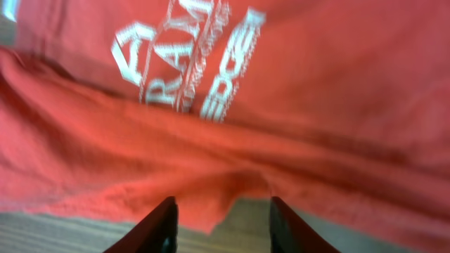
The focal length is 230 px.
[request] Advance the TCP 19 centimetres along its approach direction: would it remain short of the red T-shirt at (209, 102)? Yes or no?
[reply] No
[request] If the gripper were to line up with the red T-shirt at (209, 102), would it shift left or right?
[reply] Left
